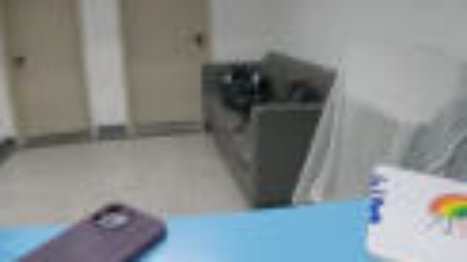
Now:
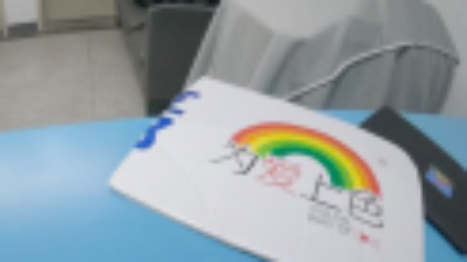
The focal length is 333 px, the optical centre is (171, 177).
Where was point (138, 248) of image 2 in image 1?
out of view
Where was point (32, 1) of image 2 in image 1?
[120, 103]
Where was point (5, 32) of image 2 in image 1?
[94, 132]
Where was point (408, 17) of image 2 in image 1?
out of view
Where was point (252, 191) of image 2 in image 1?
[459, 244]
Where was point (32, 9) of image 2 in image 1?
[121, 111]
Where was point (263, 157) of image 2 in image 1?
[455, 220]
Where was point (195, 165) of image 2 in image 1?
[418, 231]
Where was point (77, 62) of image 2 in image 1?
[172, 165]
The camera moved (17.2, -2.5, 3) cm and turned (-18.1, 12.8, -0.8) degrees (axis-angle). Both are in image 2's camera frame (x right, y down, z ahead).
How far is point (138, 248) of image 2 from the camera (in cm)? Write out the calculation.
Match in image 1: out of view, so can't triangulate
Depth by eye ≈ 24.1 cm
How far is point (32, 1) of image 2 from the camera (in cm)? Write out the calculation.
Match in image 1: (120, 103)
Lens distortion: too large to triangulate
Depth by eye ≈ 275.1 cm
